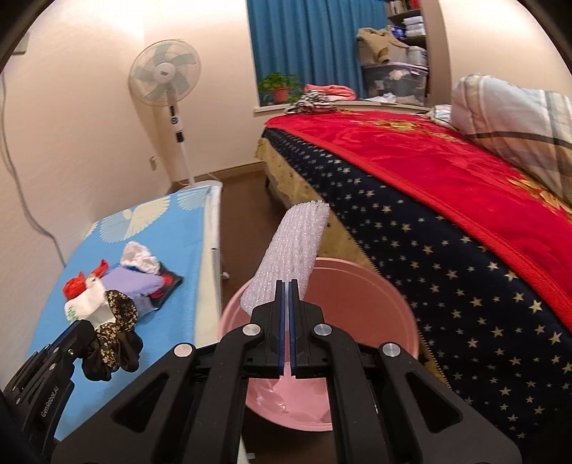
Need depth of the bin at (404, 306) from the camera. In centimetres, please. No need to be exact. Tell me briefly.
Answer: Relative to the camera, the bin at (404, 306) sits at a depth of 25 cm.
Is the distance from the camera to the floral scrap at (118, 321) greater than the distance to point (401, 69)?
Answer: no
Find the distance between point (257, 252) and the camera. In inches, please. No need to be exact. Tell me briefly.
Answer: In this image, the depth of point (257, 252) is roughly 36 in.
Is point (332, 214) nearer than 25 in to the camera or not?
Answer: yes
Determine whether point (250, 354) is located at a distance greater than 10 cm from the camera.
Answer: no
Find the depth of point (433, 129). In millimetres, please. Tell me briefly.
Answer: The camera is separated from point (433, 129) by 605 mm.
